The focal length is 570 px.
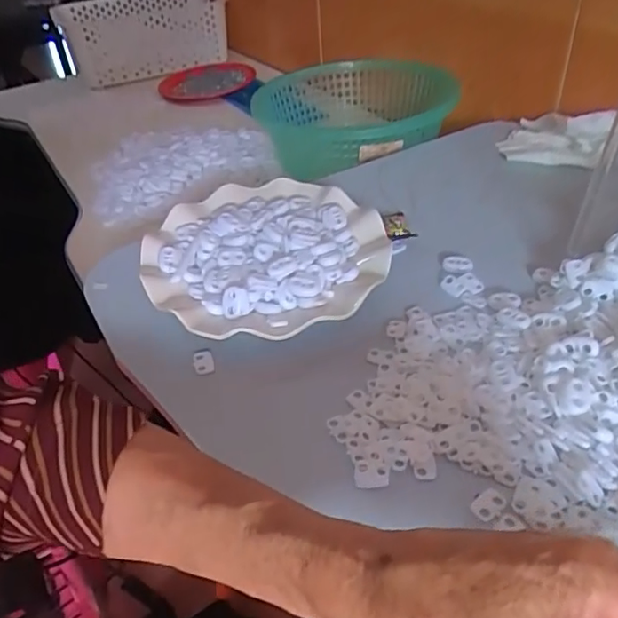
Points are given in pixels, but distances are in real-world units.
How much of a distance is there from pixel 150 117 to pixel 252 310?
2.530ft

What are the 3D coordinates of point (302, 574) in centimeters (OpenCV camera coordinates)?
(-0.2, 9.3, 19.7)

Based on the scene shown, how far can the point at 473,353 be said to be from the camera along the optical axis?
359 mm

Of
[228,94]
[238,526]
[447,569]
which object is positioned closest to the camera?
[447,569]

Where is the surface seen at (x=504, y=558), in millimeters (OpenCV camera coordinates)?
(60, 77, 173)

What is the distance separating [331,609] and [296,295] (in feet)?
0.737

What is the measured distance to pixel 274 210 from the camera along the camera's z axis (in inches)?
17.73

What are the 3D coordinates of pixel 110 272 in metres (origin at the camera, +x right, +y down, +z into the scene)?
(-0.152, -0.028, 0.432)

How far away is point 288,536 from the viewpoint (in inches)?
8.02

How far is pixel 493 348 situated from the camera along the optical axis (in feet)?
1.169

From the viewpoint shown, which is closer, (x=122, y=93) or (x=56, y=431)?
(x=56, y=431)

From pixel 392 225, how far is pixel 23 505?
31.4 cm

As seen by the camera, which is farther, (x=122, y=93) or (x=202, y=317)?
(x=122, y=93)

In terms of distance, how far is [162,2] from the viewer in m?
1.063

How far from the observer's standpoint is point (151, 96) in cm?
99.7

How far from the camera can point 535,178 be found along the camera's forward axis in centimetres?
51.6

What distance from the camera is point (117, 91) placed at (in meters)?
1.054

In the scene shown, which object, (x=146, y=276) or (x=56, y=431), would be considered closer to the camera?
(x=56, y=431)

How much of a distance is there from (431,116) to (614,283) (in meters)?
0.277

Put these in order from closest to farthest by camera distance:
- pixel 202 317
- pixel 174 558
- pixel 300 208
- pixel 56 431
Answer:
pixel 174 558, pixel 56 431, pixel 202 317, pixel 300 208

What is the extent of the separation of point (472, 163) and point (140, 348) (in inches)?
13.74

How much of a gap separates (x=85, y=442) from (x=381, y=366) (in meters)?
0.177

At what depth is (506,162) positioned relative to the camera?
540 mm
